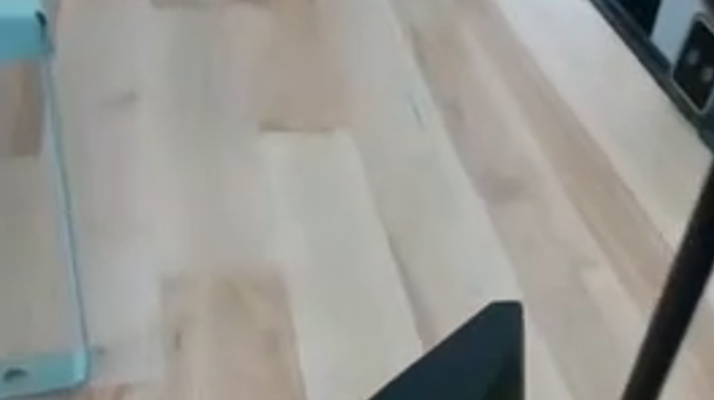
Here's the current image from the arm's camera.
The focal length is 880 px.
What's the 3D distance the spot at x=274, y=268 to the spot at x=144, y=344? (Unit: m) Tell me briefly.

The spot at x=144, y=344 lies at a distance from the spot at x=274, y=268 of about 0.050 meters.

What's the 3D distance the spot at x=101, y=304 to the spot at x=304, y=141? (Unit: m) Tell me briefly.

The spot at x=304, y=141 lies at a distance from the spot at x=101, y=304 of about 0.109 meters.

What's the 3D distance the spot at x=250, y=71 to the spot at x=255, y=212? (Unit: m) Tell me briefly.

The spot at x=255, y=212 lies at a distance from the spot at x=250, y=71 of about 0.097 meters.

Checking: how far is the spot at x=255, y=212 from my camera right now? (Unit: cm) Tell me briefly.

In this image, the depth of the spot at x=255, y=212 is roughly 35.4 centimeters.

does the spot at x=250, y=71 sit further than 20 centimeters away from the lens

yes

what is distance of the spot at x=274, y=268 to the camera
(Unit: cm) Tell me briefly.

The spot at x=274, y=268 appears at a camera distance of 33.0 centimeters.

